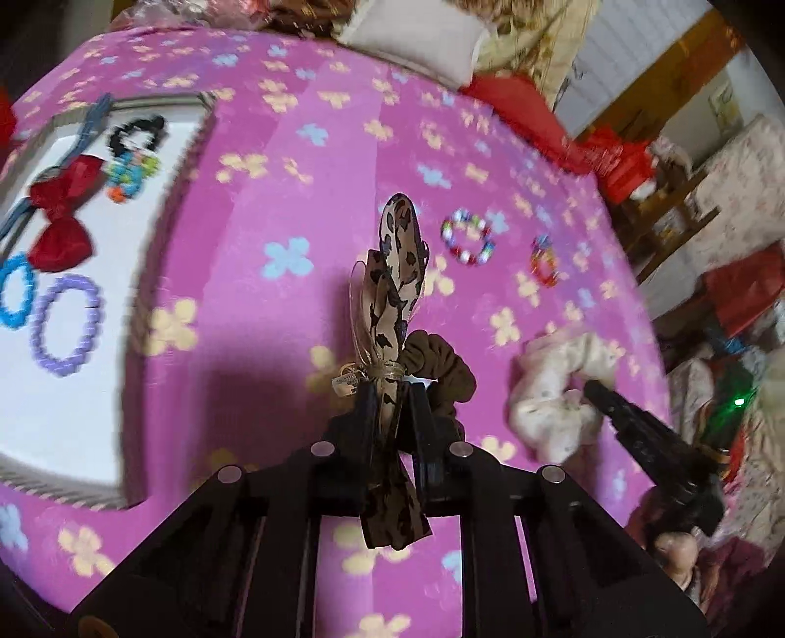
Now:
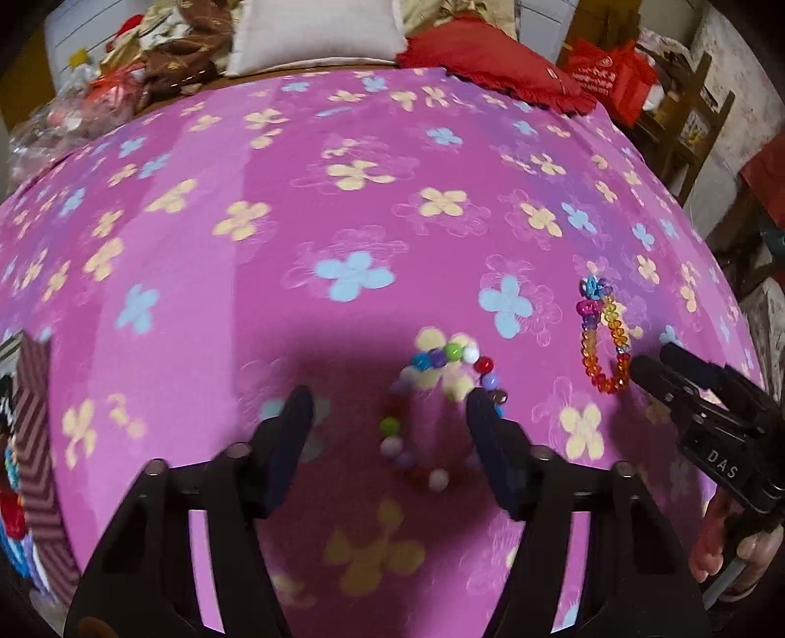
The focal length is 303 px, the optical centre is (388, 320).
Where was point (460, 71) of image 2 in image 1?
[503, 114]
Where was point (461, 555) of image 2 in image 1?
[469, 303]
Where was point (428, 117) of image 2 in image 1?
[476, 135]
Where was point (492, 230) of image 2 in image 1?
[496, 196]
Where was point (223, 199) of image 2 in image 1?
[366, 117]
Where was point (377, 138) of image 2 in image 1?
[448, 131]
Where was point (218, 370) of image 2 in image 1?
[367, 179]
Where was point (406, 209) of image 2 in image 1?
[459, 168]
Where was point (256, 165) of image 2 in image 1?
[383, 111]
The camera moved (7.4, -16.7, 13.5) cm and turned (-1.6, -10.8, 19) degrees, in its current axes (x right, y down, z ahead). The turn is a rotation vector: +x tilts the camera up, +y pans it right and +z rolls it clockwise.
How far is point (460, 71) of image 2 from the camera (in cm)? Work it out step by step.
In image 1: (503, 114)
Lens distortion: too large to triangulate
Depth by eye ~ 39.6 cm
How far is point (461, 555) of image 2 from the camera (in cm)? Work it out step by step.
In image 1: (469, 303)
Lens distortion: too large to triangulate
Depth by eye ~ 11.0 cm
